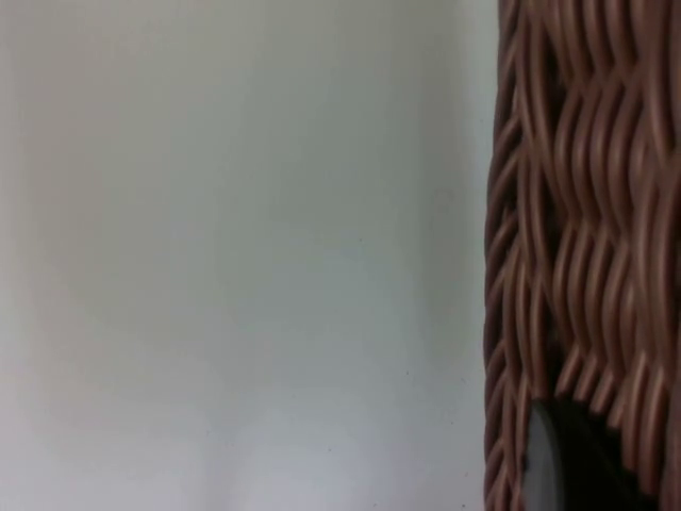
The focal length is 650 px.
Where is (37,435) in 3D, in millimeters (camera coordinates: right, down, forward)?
(-124, 68, 267)

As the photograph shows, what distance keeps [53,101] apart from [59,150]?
0.063 ft

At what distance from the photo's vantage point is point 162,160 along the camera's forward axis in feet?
0.925

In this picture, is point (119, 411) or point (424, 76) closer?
point (119, 411)

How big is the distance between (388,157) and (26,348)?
186 millimetres

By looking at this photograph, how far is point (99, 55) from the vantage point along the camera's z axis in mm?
269

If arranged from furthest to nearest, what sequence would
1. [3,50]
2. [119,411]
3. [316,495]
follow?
[316,495], [119,411], [3,50]

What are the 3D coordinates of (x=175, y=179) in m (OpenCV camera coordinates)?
(-0.074, -0.038, 0.285)

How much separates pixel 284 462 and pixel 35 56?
20.7cm

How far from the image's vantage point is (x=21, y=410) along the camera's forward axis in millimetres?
264

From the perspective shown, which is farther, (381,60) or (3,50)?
(381,60)

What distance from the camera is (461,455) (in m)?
0.362

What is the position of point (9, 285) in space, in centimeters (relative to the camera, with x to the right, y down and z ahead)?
(-13.2, 0.7, 25.9)

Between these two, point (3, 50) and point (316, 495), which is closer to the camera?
point (3, 50)

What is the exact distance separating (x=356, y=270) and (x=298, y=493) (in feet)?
0.368

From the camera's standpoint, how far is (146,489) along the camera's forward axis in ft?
0.943

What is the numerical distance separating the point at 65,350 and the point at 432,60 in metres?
0.224

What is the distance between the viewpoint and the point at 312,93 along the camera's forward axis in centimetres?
31.0

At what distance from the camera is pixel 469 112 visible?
1.150 feet

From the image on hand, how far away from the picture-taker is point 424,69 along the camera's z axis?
336 mm

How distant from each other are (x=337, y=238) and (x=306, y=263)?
0.80 inches

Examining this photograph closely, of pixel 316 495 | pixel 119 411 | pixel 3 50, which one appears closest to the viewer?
pixel 3 50

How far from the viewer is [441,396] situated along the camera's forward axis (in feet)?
1.160
